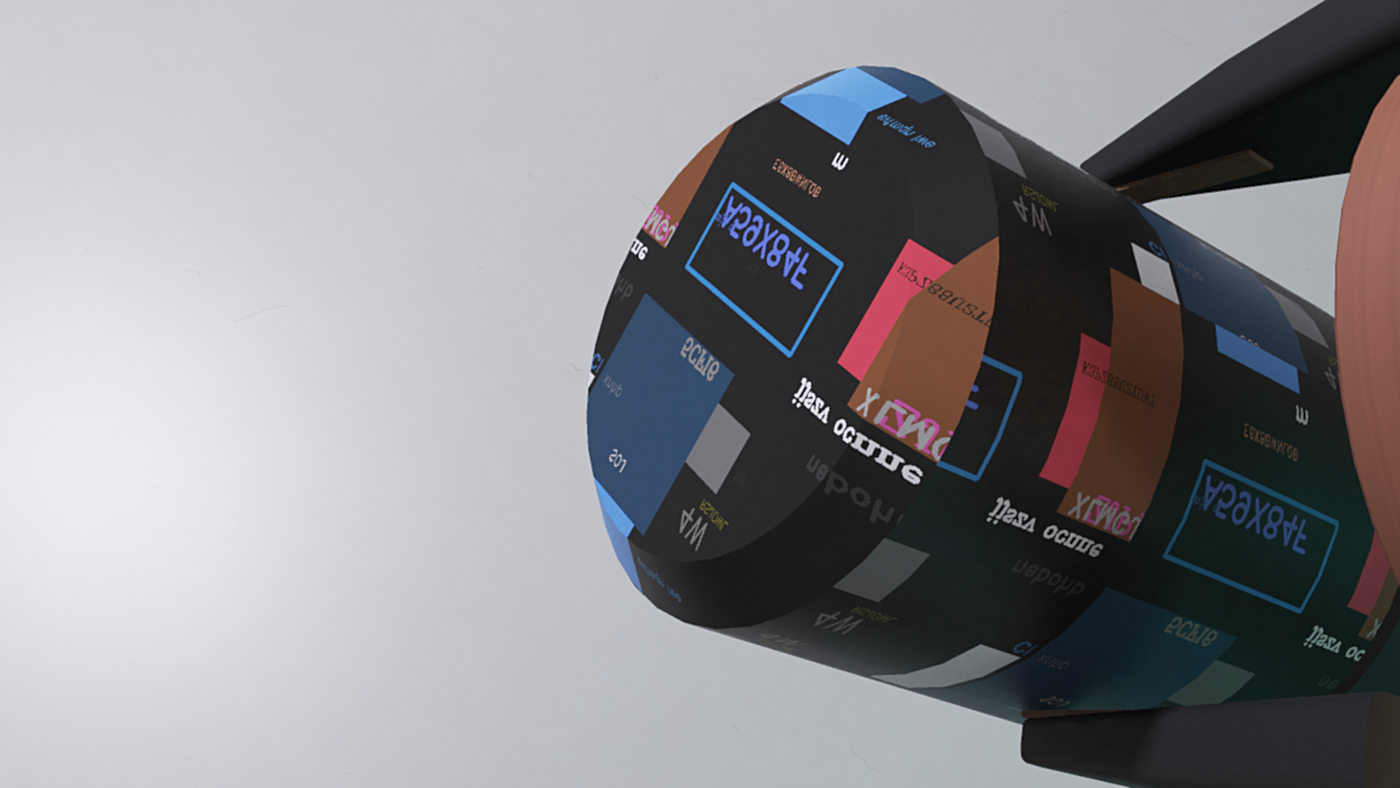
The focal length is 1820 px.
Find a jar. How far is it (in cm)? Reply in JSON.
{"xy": [977, 423], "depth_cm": 18.1}
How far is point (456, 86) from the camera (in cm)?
114.7
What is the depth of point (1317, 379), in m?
0.218
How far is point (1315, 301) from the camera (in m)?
1.102
